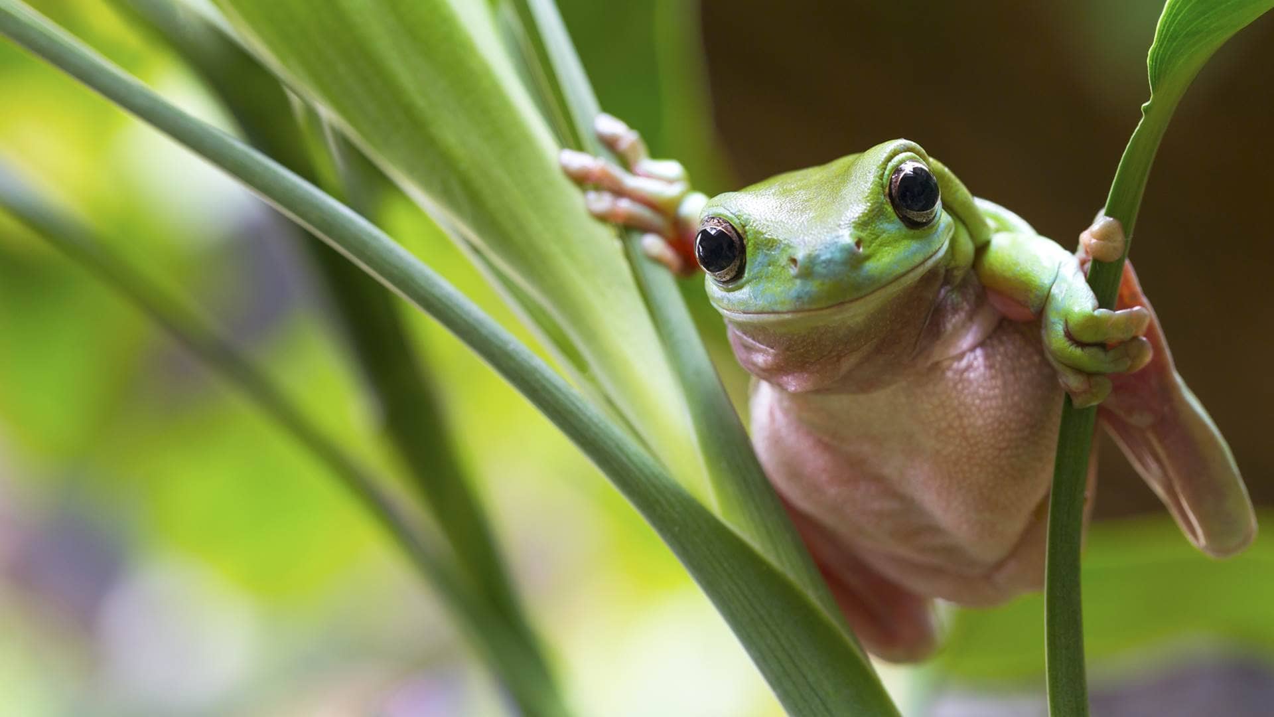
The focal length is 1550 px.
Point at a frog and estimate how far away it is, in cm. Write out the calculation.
Position in the image: (921, 369)
Endpoints: (565, 149), (1232, 553)
Span in the image = √((1232 - 565)² + (553 - 149)²) = 780 px
Physical span ≈ 9.3 cm
Distance = focal length × physical span / span in the image = 1550 × 9.3 / 780 = 18.5 cm
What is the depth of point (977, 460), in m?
0.188
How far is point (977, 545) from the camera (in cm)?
19.8
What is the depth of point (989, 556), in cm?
20.1
